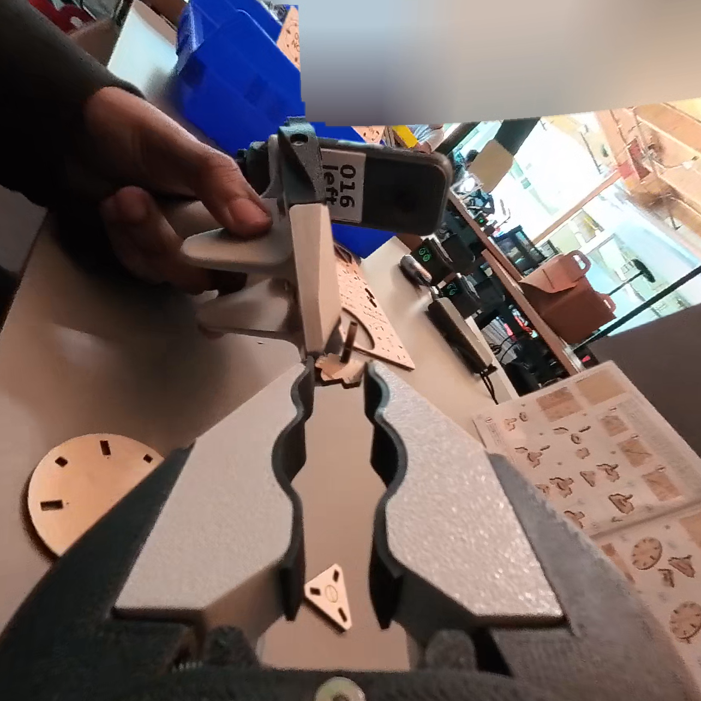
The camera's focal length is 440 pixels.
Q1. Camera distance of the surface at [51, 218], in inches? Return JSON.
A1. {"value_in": 8.7}

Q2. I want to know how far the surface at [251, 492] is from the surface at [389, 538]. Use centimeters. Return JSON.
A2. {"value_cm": 2.7}

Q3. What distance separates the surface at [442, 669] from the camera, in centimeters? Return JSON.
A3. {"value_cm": 5.2}

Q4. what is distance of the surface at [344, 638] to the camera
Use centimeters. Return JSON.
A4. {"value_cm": 18.0}

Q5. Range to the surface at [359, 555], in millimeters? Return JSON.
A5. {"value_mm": 222}

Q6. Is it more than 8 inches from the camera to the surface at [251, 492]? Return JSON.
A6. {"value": false}

